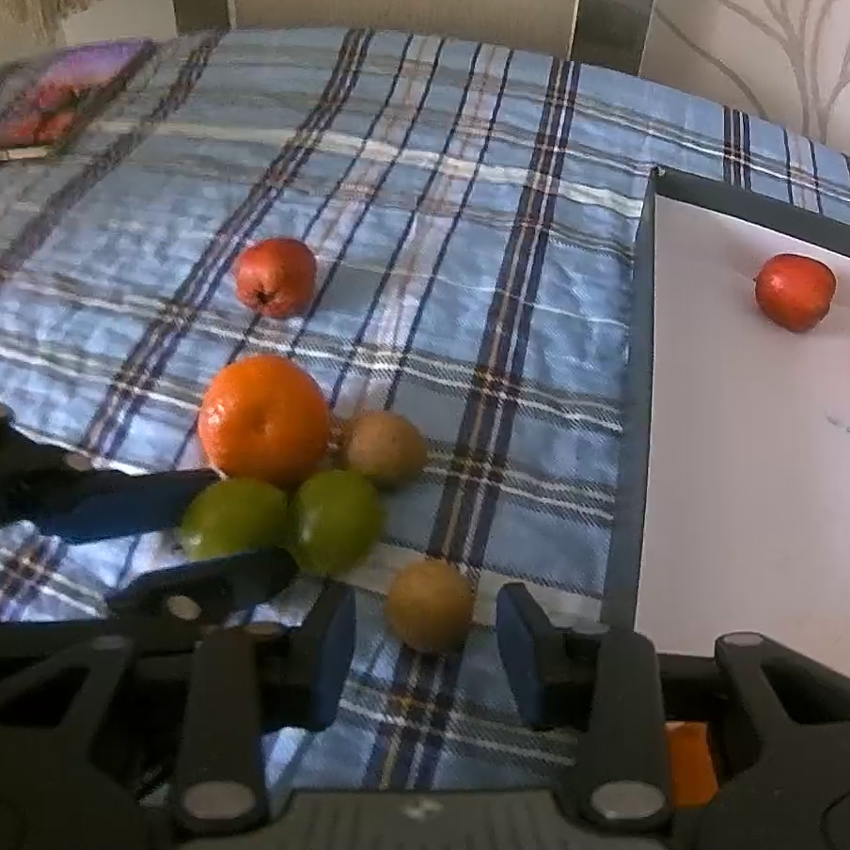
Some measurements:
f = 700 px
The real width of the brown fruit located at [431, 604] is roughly 2.3 cm.
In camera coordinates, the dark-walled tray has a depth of 18.3 cm.
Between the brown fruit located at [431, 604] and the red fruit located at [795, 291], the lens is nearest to the brown fruit.
